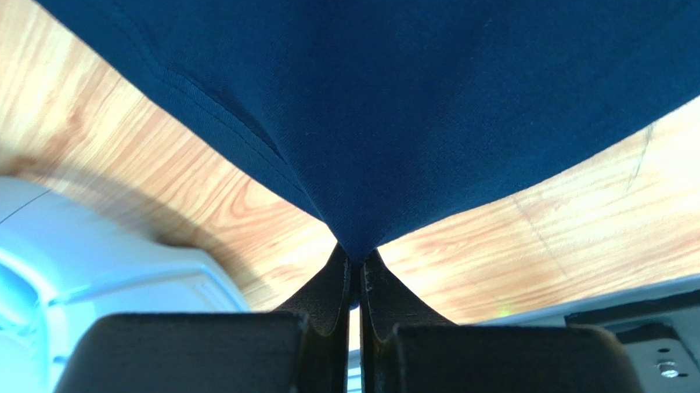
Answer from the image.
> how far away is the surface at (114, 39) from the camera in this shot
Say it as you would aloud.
Fourteen centimetres
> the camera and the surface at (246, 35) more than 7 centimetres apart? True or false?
True
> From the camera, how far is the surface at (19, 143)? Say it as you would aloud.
Nineteen centimetres
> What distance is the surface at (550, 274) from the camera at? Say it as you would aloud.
Twenty centimetres
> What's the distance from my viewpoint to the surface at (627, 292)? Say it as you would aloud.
Twenty centimetres
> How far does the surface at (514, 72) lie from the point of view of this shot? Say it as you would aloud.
Twelve centimetres
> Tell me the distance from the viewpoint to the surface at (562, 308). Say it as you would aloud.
Twenty-two centimetres
